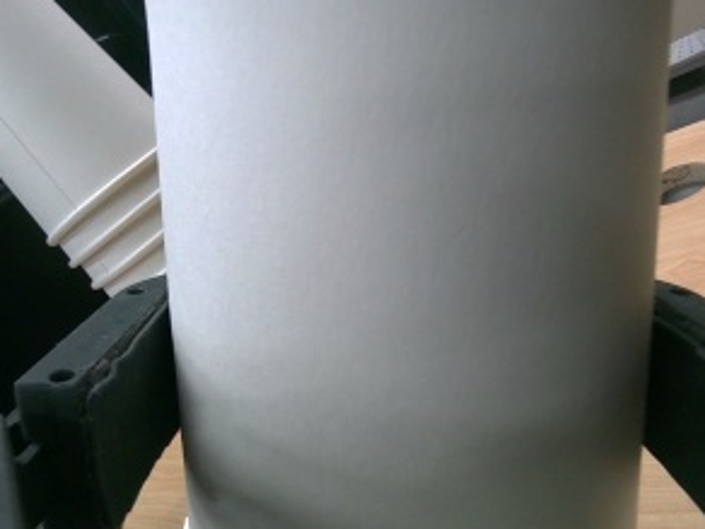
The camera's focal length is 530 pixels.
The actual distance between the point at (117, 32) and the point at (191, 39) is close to 1744mm.
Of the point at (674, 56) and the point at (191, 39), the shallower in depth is the point at (191, 39).
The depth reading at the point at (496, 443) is 64mm.
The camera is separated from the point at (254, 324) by 65mm.
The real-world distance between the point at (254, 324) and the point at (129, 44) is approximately 1756mm.
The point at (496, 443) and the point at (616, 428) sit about 20mm from each other.
